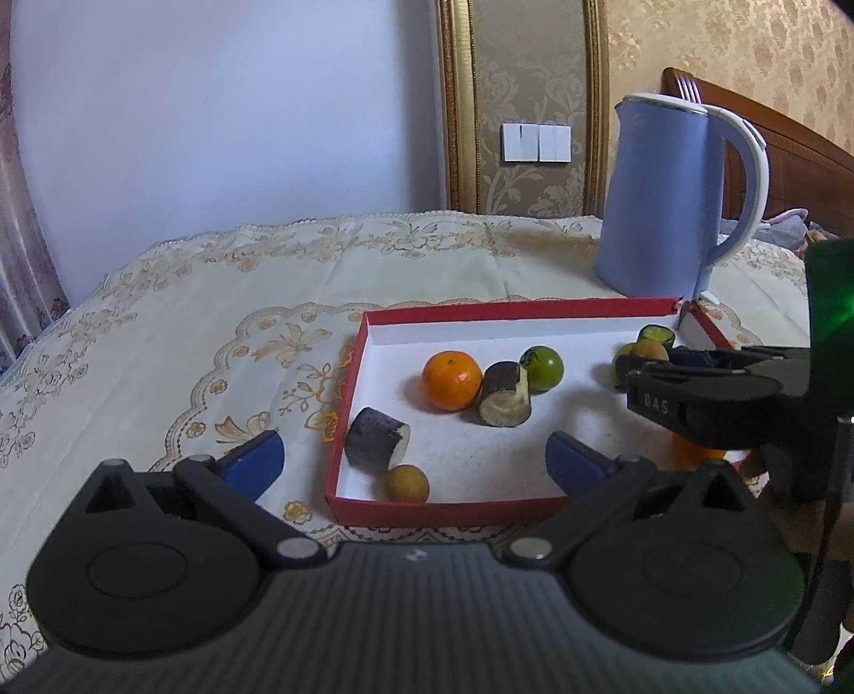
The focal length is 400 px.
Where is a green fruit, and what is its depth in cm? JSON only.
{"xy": [544, 364], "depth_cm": 27.7}
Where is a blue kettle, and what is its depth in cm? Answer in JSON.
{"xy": [659, 246], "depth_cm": 36.0}
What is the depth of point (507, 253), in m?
0.508
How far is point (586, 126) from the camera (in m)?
0.795
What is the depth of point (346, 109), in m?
0.813
